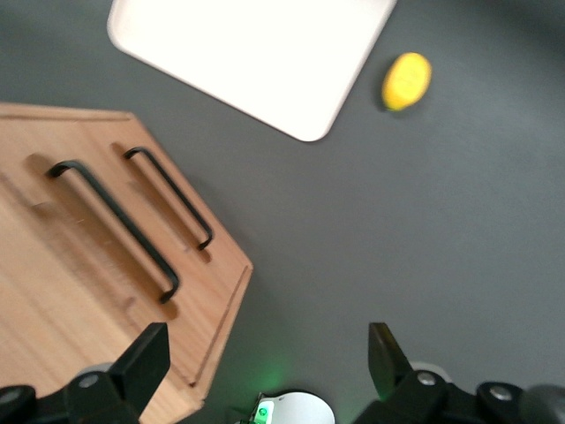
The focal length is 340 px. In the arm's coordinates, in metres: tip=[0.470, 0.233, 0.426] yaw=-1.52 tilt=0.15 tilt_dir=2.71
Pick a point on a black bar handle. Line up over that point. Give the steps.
Black bar handle: at (62, 167)
Where the gripper would land: (300, 175)
Error right in the image ~ -0.212 m
Error up in the image ~ 0.054 m
Image right, in the arm's axes = (cos(yaw), sin(yaw)) = (cos(-1.52), sin(-1.52)) = (0.051, -0.999)
Image up, in the arm's axes = (-sin(yaw), cos(yaw)) = (0.999, 0.051)
Move = error right * image right + error up * image up = -0.212 * (0.051, -0.999) + 0.054 * (0.999, 0.051) = (0.043, 0.215) m
Target = tip + move = (0.470, 0.233) + (0.043, 0.215) = (0.513, 0.448) m
Distance to move = sqrt(0.043**2 + 0.215**2) = 0.219 m
Lined up to begin with (within 0.02 m)? 0.219 >= 0.02, so no
